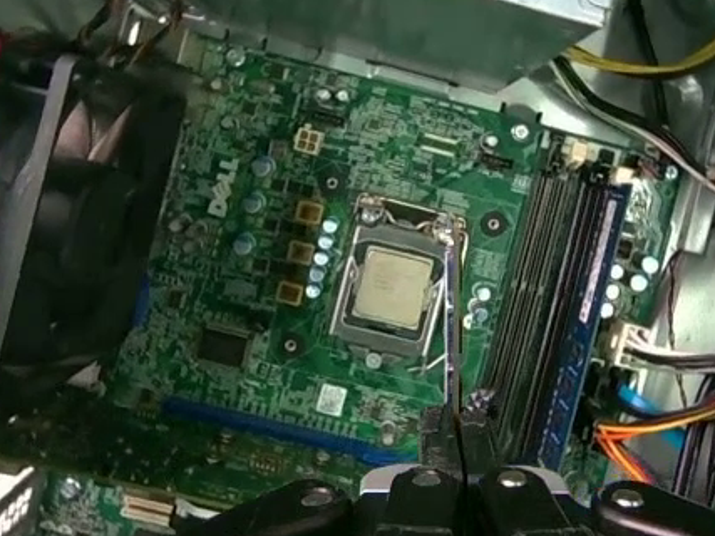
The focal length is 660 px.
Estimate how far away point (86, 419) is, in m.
0.257
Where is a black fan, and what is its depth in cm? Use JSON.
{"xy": [79, 133], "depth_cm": 18.4}
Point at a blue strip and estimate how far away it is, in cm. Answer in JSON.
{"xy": [180, 407], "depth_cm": 28.7}
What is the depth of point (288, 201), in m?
0.296
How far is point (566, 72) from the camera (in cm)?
29.3
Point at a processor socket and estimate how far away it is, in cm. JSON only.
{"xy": [389, 298], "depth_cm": 29.4}
